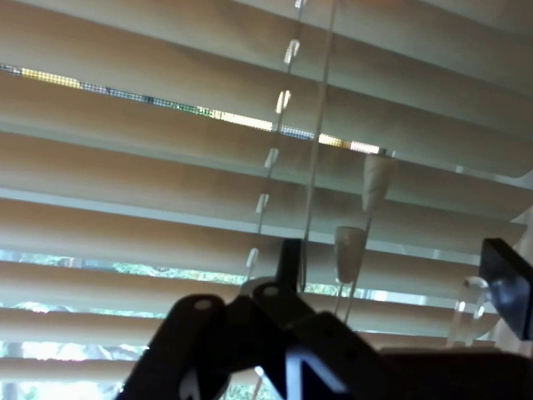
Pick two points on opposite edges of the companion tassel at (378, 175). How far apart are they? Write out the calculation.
Real span: about 2.2 cm
Edge pixels: (375, 209), (381, 155)
Span in the image = sqrt((381 - 375)^2 + (209 - 155)^2) = 54 px
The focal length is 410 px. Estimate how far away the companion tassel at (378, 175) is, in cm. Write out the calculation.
Depth = focal length * real span / span in the image = 410 * 2.2 / 54 = 16.7 cm
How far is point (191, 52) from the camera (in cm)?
14.0
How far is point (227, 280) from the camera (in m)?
0.166
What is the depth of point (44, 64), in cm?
13.1
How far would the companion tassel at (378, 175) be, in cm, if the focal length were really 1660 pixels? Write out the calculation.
Depth = focal length * real span / span in the image = 1660 * 2.2 / 54 = 67.6 cm
